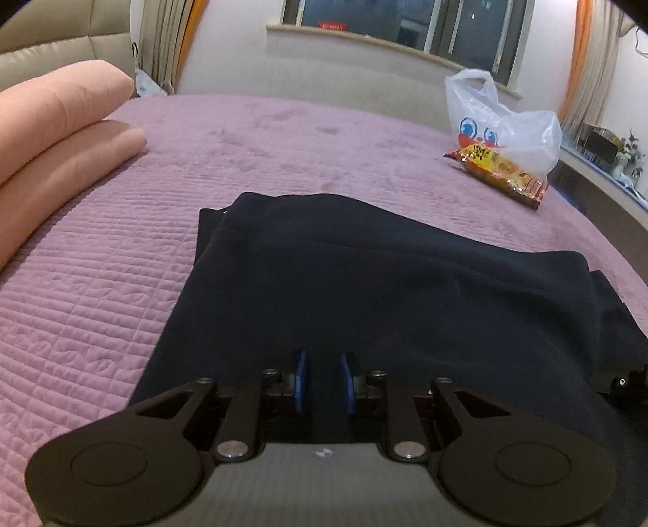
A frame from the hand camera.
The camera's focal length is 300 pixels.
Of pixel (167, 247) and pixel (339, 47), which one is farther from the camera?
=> pixel (339, 47)
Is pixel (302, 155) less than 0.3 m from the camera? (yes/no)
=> no
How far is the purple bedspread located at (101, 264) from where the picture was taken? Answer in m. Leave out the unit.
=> 0.221
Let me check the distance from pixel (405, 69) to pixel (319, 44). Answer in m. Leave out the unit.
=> 0.528
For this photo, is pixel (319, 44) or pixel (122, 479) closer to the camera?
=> pixel (122, 479)
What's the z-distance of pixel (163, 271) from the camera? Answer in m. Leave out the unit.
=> 0.229
